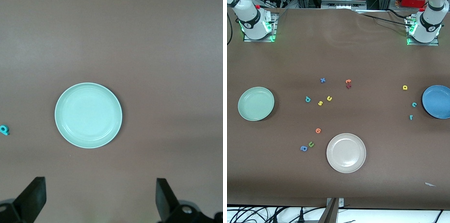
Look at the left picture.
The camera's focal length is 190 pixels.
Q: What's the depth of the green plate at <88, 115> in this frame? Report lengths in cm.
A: 57.6 centimeters or so.
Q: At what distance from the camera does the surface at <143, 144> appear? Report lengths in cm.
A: Looks like 59.2 centimeters.
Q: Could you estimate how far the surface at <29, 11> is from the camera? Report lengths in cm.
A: Estimated at 52.9 centimeters.
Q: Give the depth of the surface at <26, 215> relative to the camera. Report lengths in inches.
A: That's 4.6 inches.
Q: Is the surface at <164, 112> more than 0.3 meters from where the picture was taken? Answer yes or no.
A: Yes
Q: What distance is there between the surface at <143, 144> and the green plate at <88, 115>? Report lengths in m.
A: Around 0.196 meters.
